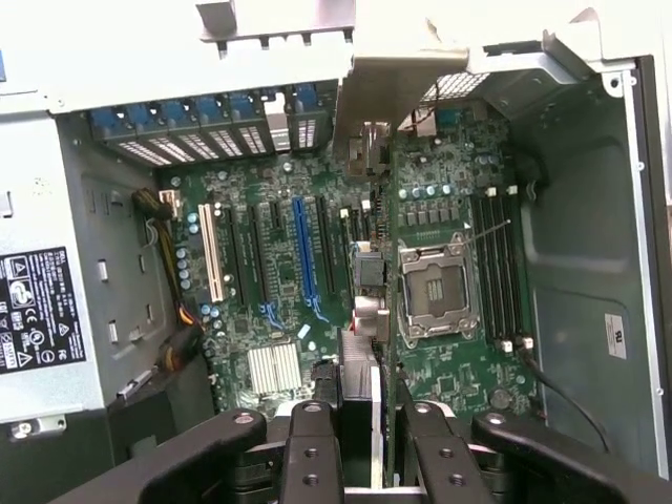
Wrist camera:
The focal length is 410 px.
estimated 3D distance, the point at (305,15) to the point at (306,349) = 0.31 m
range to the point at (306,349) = 0.38 m
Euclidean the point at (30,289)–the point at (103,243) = 0.05 m
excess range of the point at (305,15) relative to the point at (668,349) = 0.14 m
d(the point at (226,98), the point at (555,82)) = 0.21 m
